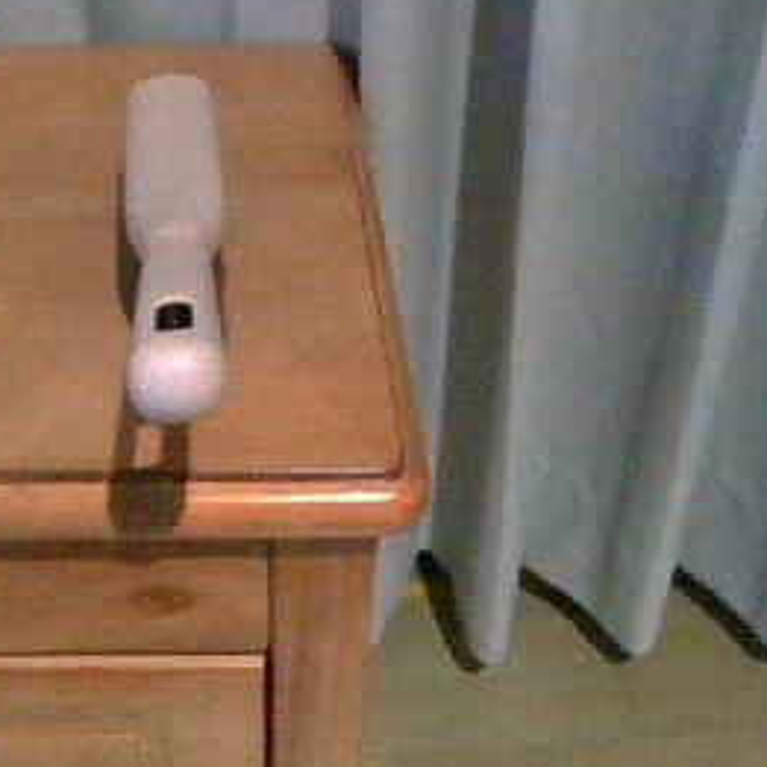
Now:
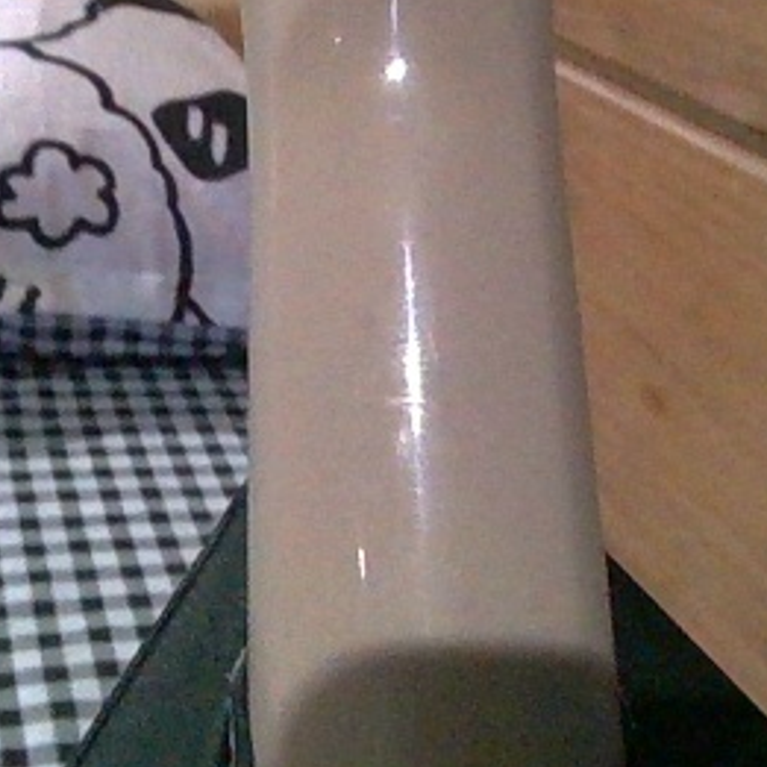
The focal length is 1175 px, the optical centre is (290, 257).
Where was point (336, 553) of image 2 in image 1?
moved
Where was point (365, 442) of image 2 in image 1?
moved
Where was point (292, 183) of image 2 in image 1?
moved
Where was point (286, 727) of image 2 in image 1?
moved
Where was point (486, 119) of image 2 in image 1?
moved
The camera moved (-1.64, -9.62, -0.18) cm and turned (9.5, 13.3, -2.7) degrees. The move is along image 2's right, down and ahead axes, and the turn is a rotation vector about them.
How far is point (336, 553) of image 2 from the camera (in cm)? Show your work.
Match in image 1: it moved, so can't triangulate
Depth by eye: about 7.1 cm
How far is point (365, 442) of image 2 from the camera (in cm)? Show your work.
Match in image 1: it moved, so can't triangulate
Depth by eye: about 7.3 cm
